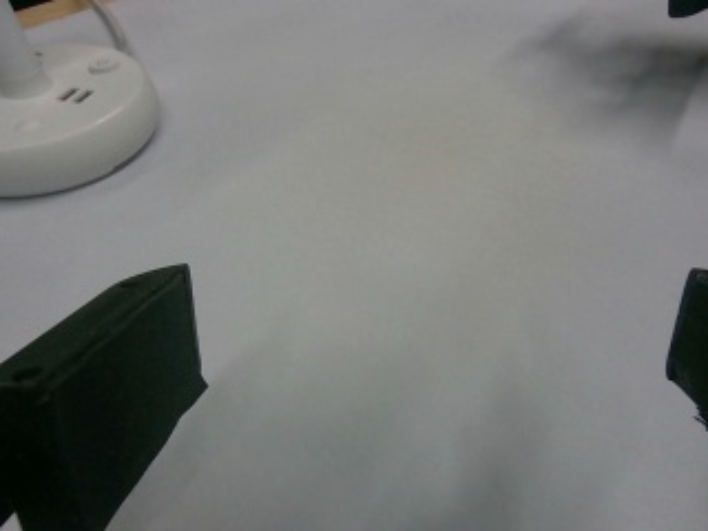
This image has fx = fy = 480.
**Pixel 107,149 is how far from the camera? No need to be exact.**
25 cm

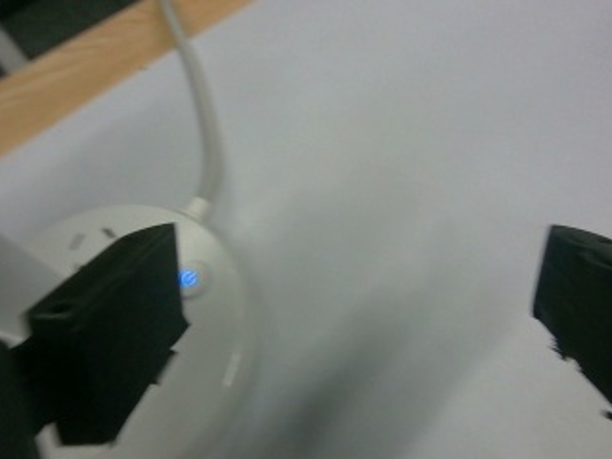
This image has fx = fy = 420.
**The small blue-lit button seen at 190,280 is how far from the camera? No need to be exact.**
17 cm

